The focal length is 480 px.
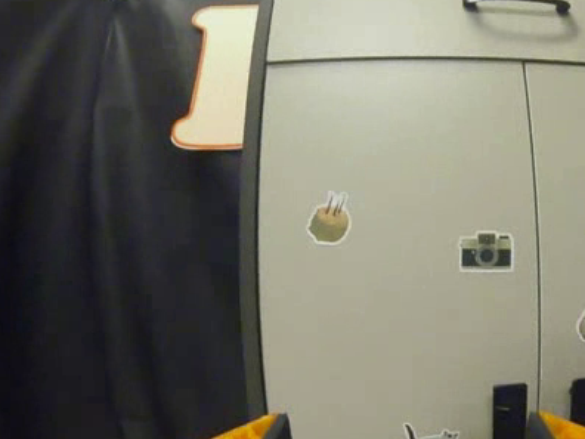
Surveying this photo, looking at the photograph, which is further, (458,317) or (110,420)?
(110,420)

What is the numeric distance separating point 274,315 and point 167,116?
63.1cm

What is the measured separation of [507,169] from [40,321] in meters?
0.70

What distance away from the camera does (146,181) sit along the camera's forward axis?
0.90m

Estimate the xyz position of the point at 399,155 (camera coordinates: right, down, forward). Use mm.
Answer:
(95, -65, 410)

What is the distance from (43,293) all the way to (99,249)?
0.19m

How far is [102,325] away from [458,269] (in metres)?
0.69

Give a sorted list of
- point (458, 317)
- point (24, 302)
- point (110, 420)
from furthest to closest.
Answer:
point (110, 420)
point (24, 302)
point (458, 317)

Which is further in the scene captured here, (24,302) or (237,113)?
(237,113)

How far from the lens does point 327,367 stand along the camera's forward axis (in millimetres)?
403

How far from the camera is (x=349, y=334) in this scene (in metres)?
0.40

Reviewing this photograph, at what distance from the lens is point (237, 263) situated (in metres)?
0.88

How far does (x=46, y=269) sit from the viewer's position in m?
0.71

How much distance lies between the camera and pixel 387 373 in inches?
15.51

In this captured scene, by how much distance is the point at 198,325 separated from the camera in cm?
88.9

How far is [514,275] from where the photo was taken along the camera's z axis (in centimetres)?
38.2

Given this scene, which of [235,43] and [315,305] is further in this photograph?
[235,43]

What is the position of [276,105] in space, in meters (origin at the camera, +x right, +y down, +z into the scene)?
(-0.018, -0.122, 0.439)

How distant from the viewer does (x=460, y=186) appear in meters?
0.40

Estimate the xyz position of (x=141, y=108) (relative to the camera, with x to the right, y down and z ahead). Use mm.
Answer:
(-319, -248, 913)

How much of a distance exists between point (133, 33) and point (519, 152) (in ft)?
2.90

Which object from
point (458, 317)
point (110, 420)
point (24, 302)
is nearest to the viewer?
point (458, 317)

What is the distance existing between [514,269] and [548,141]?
0.14 metres
